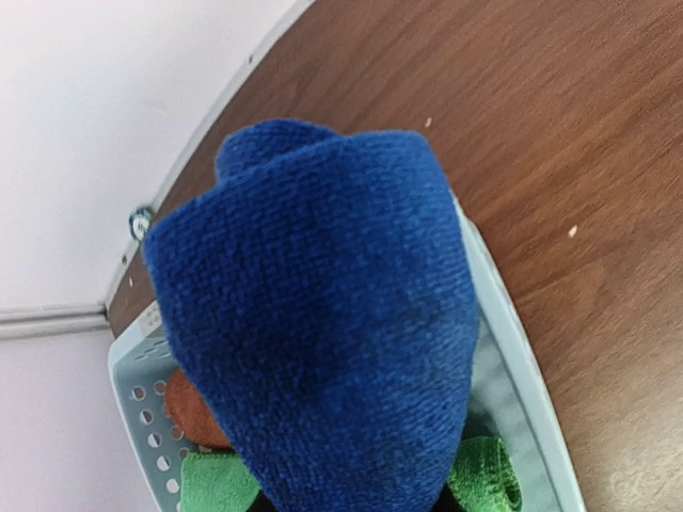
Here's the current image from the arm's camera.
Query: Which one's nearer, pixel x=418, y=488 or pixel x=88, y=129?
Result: Pixel x=418, y=488.
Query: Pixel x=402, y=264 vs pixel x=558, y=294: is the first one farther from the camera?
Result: No.
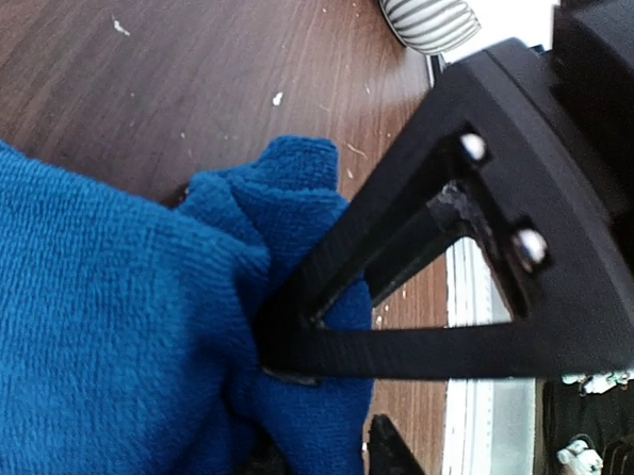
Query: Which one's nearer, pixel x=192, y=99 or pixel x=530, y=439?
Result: Pixel x=192, y=99.
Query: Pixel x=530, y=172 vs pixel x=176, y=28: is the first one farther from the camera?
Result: No.
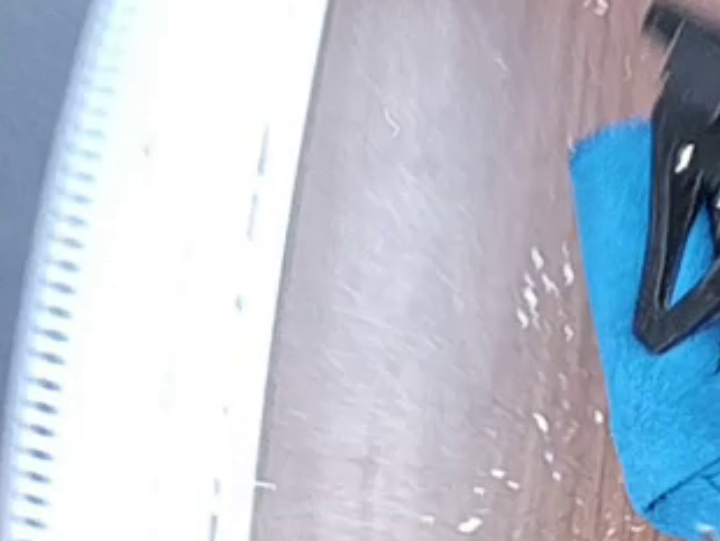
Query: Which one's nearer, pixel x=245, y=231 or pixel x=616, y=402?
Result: Pixel x=616, y=402.
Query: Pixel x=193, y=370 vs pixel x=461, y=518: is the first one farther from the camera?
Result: Yes.
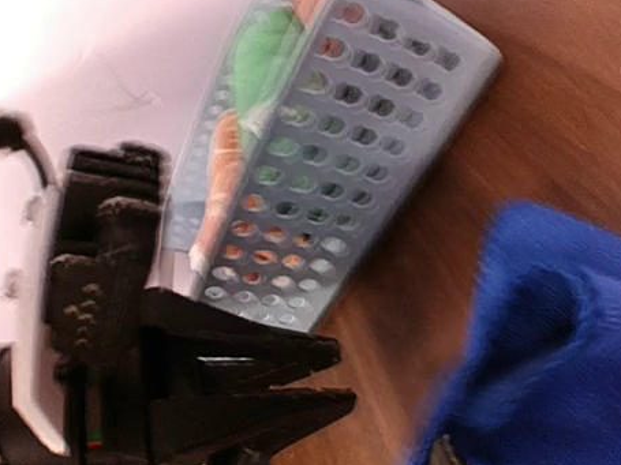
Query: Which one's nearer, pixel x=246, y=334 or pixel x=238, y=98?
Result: Pixel x=246, y=334.
